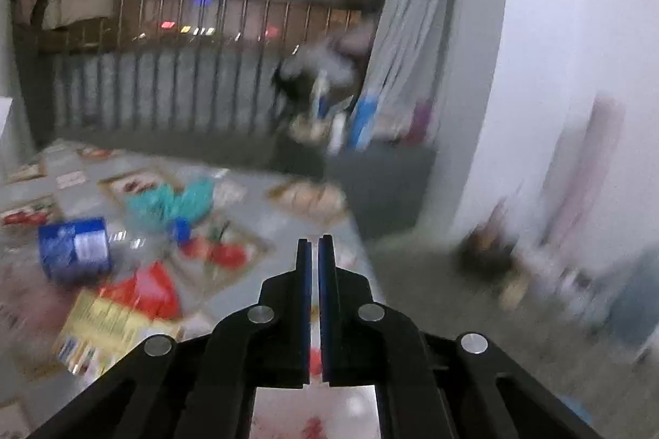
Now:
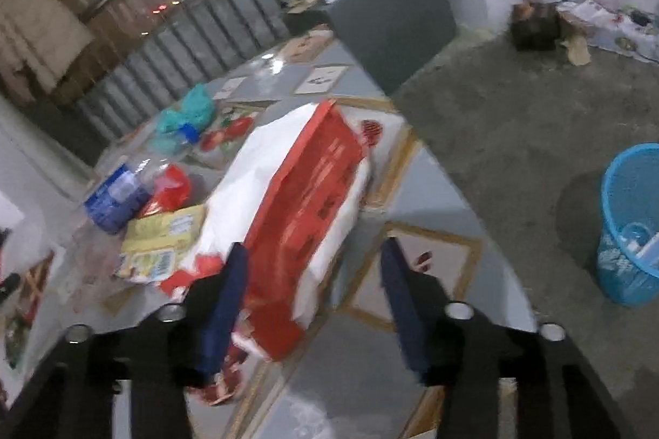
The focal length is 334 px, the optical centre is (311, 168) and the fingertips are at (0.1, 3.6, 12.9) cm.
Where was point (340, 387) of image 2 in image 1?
out of view
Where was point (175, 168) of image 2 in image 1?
[161, 270]
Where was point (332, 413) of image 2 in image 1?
out of view
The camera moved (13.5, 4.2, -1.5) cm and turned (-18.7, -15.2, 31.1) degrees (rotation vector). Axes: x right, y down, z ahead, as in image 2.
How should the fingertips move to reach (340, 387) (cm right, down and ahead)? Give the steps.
In image 1: out of view, so can't triangulate
Depth ~ 14.7 cm
Right of the camera ~ 1.5 cm
Down from the camera ~ 11.5 cm
Offset = (right, down, depth) - fingertips = (1.5, 11.5, 14.7) - (0.1, 3.6, 12.9) = (1.4, 7.9, 1.8) cm
Would closing now pinch that exact spot? no
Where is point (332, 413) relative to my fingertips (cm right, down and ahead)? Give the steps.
In image 1: out of view, so can't triangulate
Depth ~ 13.8 cm
Right of the camera ~ 1.1 cm
Down from the camera ~ 12.8 cm
Offset = (right, down, depth) - fingertips = (1.1, 12.8, 13.8) - (0.1, 3.6, 12.9) = (1.0, 9.2, 0.9) cm
Would closing now pinch that exact spot? no
